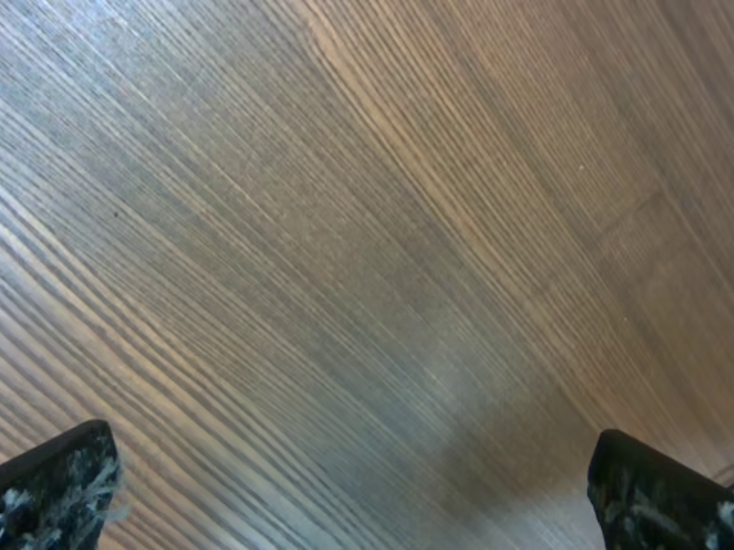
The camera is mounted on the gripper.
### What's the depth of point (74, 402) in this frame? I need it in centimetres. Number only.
20.7

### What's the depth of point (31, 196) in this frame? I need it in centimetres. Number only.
18.5

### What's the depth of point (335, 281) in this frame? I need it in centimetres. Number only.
22.3

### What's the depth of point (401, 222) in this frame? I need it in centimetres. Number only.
22.3

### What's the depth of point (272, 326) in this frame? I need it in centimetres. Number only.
22.1

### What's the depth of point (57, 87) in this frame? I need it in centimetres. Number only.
17.9

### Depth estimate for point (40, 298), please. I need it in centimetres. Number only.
19.4

